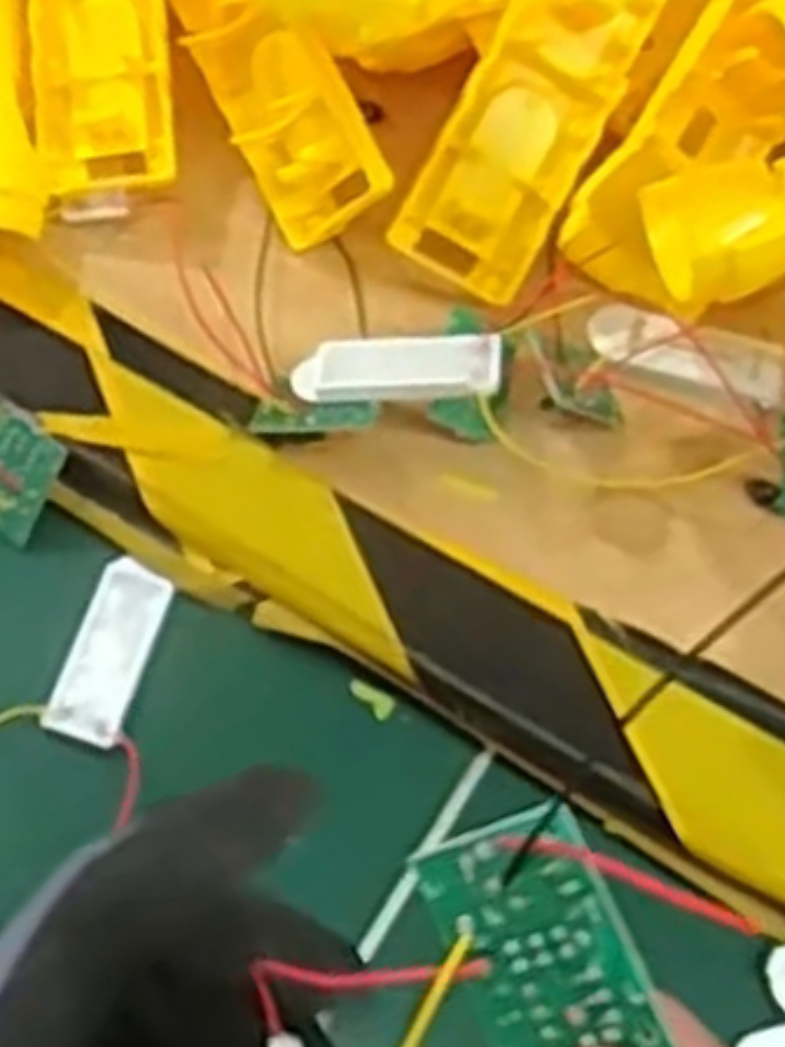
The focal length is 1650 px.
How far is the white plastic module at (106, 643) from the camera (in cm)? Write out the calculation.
Edge pixels: (140, 563), (75, 743)
Physical size ~ 5.3 cm
Size in pixels = sqrt((140 - 75)**2 + (743 - 563)**2) = 191 px
Distance from the camera = focal length * physical size / size in pixels = 1650 * 5.3 / 191 = 45.8 cm
